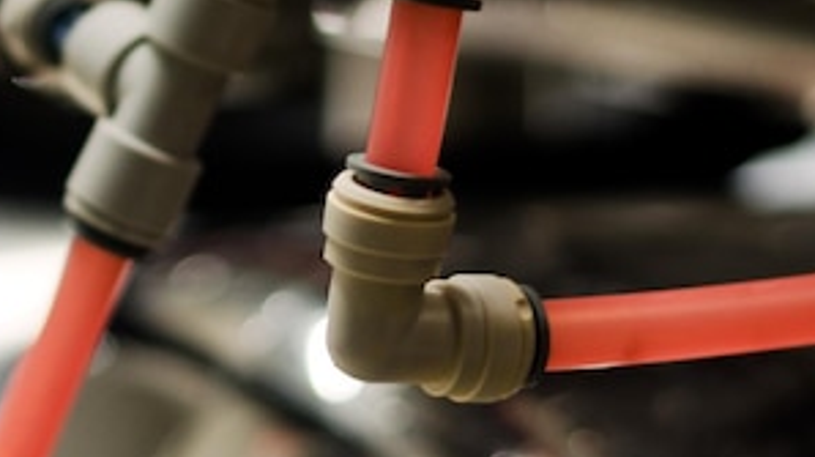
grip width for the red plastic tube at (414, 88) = 1.0 cm
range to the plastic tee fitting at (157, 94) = 44.8 cm
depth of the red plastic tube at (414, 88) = 40.4 cm
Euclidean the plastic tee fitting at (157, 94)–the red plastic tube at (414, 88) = 5.5 cm
